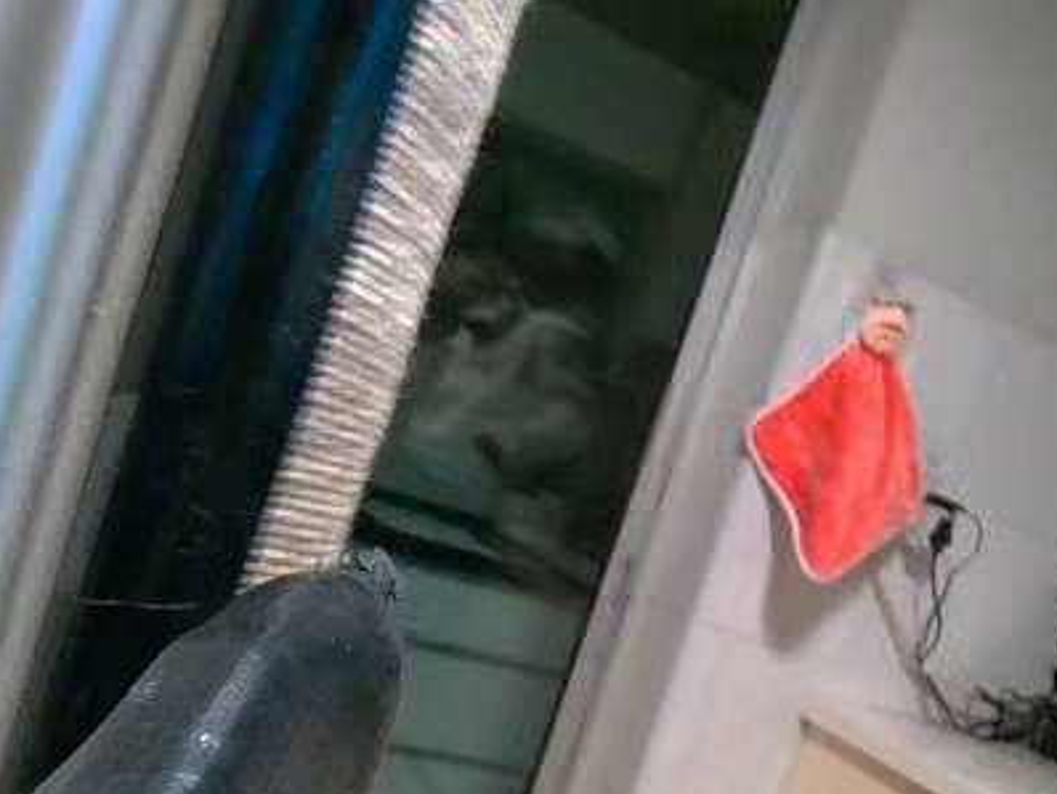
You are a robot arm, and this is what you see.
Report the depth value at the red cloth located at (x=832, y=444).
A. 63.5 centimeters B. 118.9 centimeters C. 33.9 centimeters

B

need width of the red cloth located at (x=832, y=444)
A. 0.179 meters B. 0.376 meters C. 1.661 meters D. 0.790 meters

A

